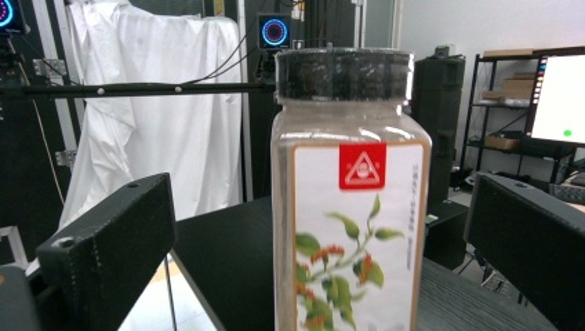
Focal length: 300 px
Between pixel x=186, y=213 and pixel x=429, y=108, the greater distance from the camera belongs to pixel x=429, y=108.
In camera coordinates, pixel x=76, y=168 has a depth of one hundred fifty centimetres.
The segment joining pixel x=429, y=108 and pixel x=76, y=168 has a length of two hundred twenty-six centimetres.
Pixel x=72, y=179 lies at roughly one hundred fifty-one centimetres from the camera.
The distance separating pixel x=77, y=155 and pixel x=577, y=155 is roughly three hundred twenty-five centimetres.
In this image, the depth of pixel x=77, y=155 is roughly one hundred fifty centimetres.
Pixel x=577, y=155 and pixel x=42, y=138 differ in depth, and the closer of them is pixel x=42, y=138.
